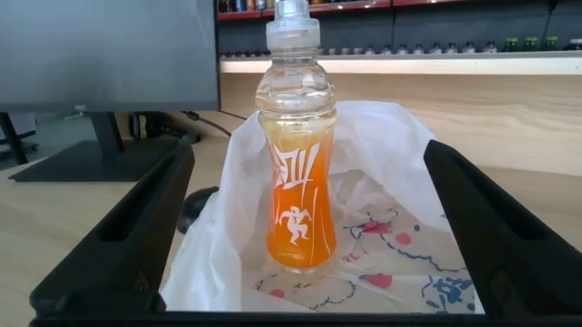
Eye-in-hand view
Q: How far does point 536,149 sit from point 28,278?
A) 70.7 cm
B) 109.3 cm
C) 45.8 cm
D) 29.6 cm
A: A)
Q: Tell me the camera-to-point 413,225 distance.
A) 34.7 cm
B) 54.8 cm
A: A)
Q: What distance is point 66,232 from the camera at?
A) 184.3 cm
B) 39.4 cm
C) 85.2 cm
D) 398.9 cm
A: B)
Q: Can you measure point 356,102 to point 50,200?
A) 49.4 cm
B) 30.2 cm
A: A)
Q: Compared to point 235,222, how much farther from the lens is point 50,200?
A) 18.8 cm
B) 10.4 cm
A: A)
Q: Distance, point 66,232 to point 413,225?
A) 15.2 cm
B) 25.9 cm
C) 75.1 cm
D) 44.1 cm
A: D)
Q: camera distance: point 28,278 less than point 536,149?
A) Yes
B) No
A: A)
